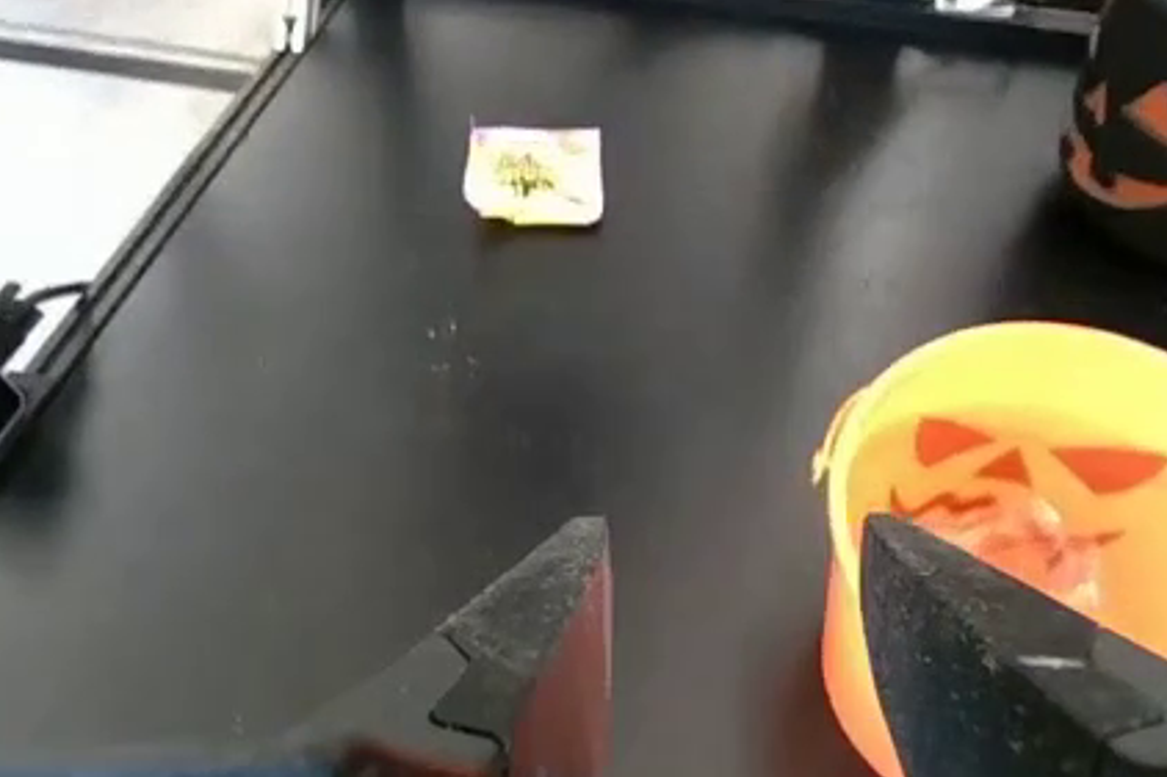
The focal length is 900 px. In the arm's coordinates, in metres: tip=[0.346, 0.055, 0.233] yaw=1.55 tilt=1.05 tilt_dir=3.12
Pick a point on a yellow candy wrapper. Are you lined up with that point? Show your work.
Yellow candy wrapper: pixel (532, 175)
Spot straight below the gripper: below the image
Error right in the image ≈ -0.071 m
Error up in the image ≈ 0.359 m
Image right, in the arm's axes = (cos(yaw), sin(yaw)) = (cos(1.55), sin(1.55)) = (0.021, 1.000)
Image up, in the arm's axes = (-sin(yaw), cos(yaw)) = (-1.000, 0.021)
Move = error right × image right + error up × image up = -0.071 × (0.021, 1.000) + 0.359 × (-1.000, 0.021) = (-0.360, -0.063) m
New position = tip + move = (0.346, 0.055) + (-0.360, -0.063) = (-0.014, -0.008) m
Distance to move = √((-0.360)² + (-0.063)²) = 0.365 m
Lined up (within 0.02 m)? 0.365 ≥ 0.02, so no
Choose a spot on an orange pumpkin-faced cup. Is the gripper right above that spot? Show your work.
Orange pumpkin-faced cup: pixel (1030, 418)
Spot straight below the gripper: below the image
Error right in the image ≈ 0.125 m
Error up in the image ≈ 0.145 m
Image right, in the arm's axes = (cos(yaw), sin(yaw)) = (cos(1.55), sin(1.55)) = (0.021, 1.000)
Image up, in the arm's axes = (-sin(yaw), cos(yaw)) = (-1.000, 0.021)
Move = error right × image right + error up × image up = 0.125 × (0.021, 1.000) + 0.145 × (-1.000, 0.021) = (-0.142, 0.128) m
New position = tip + move = (0.346, 0.055) + (-0.142, 0.128) = (0.204, 0.183) m
Distance to move = √((-0.142)² + 0.128²) = 0.191 m
Lined up (within 0.02 m)? 0.191 ≥ 0.02, so no
